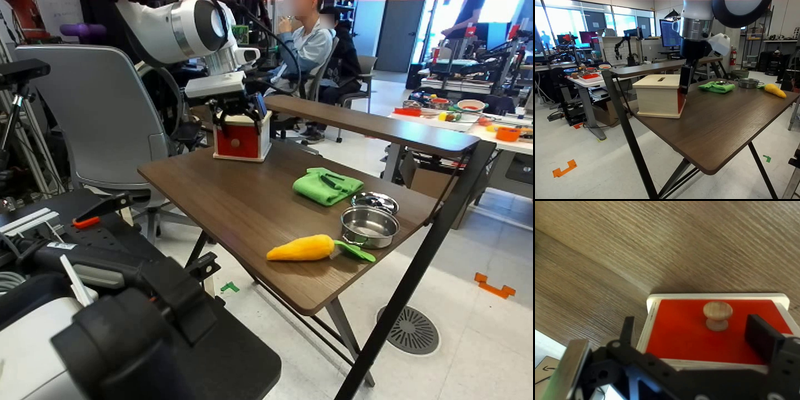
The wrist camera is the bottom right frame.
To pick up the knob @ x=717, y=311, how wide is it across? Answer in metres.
0.021 m.
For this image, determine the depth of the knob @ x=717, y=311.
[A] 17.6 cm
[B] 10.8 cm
[A] 17.6 cm
